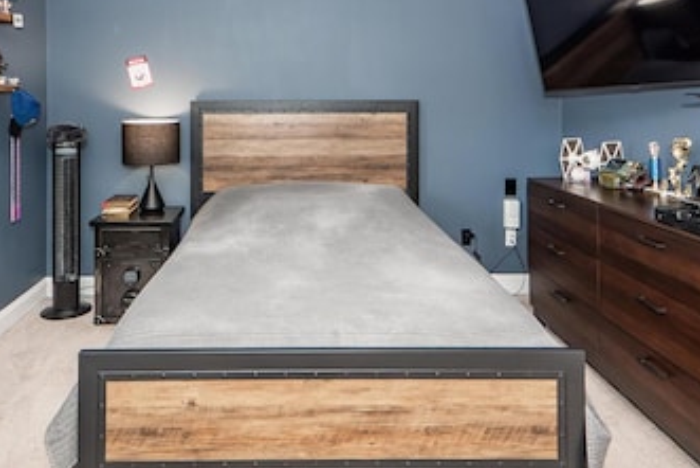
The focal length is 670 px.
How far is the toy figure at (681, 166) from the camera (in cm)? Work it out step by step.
Edge pixels: (682, 136), (675, 195)
Real size ≈ 27.8 cm
Size in pixels = √((682 - 675)² + (195 - 136)²) = 59 px
Depth = focal length × real size / size in pixels = 670 × 27.8 / 59 = 315.7 cm
